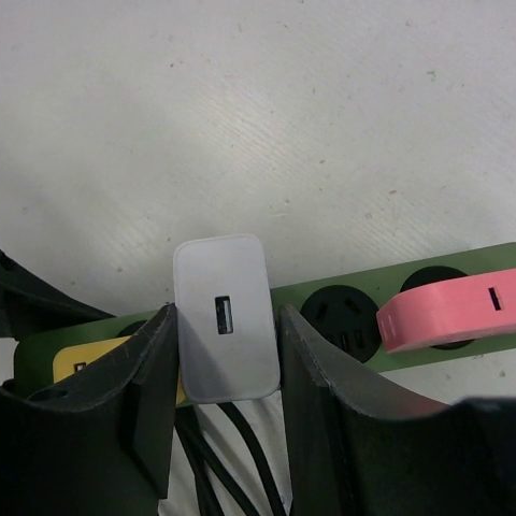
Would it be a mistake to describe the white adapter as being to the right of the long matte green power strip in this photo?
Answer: no
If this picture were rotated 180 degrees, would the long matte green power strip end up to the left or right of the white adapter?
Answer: right
